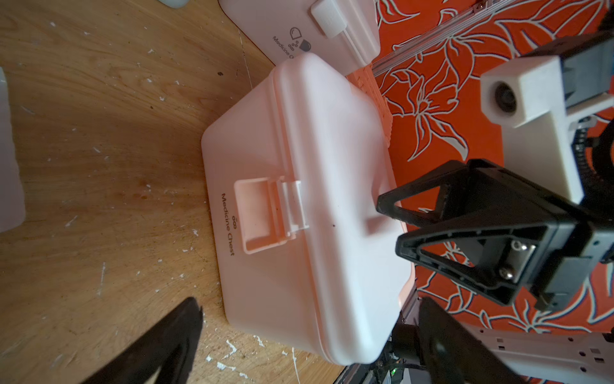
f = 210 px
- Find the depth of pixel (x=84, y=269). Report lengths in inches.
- 5.9 in
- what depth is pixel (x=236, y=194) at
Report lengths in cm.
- 14.1 cm
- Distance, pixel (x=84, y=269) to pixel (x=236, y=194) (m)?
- 0.122 m
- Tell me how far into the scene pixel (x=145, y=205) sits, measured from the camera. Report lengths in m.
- 0.186 m
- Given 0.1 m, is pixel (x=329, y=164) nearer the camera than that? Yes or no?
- no
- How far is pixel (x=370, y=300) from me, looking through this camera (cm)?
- 14.9 cm
